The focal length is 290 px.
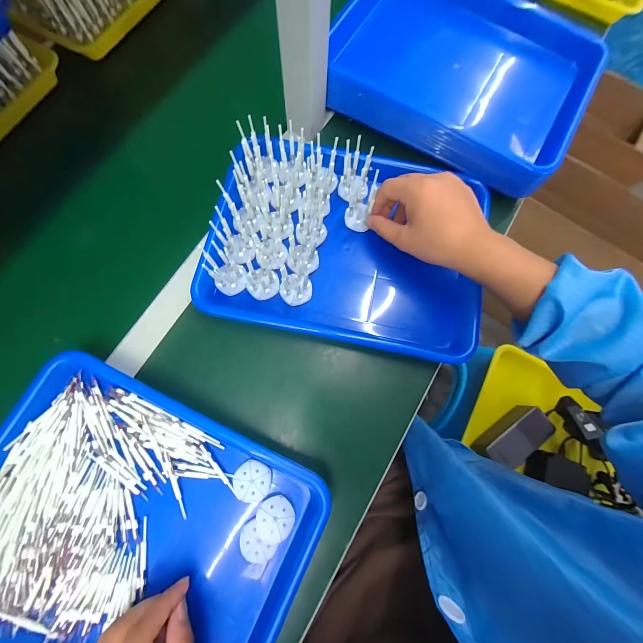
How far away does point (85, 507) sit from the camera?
0.929ft

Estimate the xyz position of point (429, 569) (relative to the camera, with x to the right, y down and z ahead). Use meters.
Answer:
(0.099, 0.226, 0.264)

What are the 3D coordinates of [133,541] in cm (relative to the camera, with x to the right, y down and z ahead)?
(-18.4, 21.6, 28.4)

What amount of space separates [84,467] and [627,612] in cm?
42.7

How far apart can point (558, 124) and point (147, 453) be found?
62.2cm

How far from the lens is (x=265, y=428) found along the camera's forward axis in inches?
14.63

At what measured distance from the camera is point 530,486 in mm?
290

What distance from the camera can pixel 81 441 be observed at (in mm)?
302

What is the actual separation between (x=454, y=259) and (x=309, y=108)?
26.0cm

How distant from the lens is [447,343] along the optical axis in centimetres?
34.4

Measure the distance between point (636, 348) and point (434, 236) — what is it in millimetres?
186

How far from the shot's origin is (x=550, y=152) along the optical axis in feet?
1.16

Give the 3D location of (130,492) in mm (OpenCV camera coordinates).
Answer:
(-194, 173, 294)

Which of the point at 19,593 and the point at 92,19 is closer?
the point at 19,593

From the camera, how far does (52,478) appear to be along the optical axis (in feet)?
0.94

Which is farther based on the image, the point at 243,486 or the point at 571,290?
the point at 243,486

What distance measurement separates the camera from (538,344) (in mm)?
277

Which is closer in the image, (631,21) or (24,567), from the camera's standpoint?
(24,567)

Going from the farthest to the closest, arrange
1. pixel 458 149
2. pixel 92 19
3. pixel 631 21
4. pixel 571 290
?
pixel 631 21
pixel 92 19
pixel 458 149
pixel 571 290

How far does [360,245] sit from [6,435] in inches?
16.86

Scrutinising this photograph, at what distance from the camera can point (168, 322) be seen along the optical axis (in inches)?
13.68

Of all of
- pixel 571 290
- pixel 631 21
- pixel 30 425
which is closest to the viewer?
pixel 571 290

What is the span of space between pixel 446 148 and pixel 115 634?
59.9 centimetres
